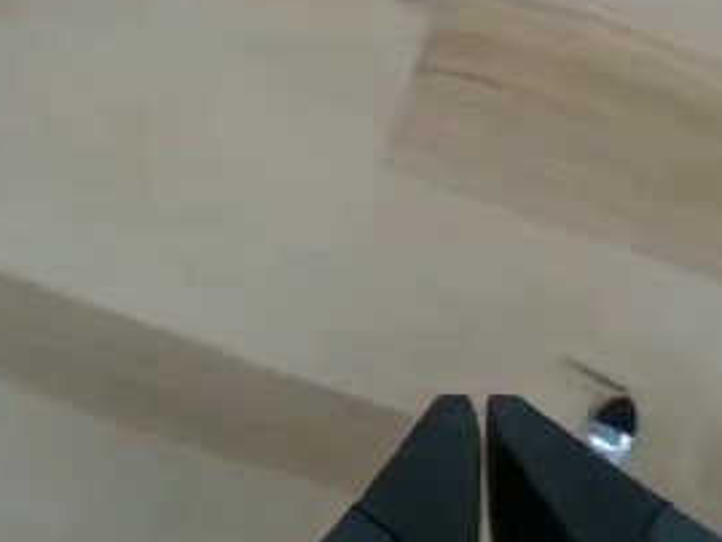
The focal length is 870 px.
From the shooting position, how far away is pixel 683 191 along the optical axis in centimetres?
17.3

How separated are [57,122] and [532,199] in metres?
0.096

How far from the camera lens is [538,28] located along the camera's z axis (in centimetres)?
17.8

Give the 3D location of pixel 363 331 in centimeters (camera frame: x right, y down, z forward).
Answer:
(0.1, 1.2, 17.2)

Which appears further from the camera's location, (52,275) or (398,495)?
(52,275)

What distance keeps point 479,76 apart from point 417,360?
2.32 inches

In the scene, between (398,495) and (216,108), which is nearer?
(398,495)

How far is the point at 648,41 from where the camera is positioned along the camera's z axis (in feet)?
0.580

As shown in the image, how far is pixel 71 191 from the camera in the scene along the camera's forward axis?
17.7cm

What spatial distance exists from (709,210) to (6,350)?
142 millimetres

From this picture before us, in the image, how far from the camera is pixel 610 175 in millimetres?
174

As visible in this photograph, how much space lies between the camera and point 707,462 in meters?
0.166

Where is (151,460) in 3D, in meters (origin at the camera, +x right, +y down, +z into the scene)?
(-0.040, 0.037, 0.170)

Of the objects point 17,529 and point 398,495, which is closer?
point 398,495

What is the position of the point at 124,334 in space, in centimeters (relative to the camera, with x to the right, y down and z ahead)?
(-4.6, 1.2, 17.3)

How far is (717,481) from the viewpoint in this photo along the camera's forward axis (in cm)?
16.6

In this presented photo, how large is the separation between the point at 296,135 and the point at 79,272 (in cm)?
5.1

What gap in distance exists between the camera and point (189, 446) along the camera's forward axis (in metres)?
0.170

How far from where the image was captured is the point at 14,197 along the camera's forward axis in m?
0.177

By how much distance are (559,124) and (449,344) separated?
5.0cm
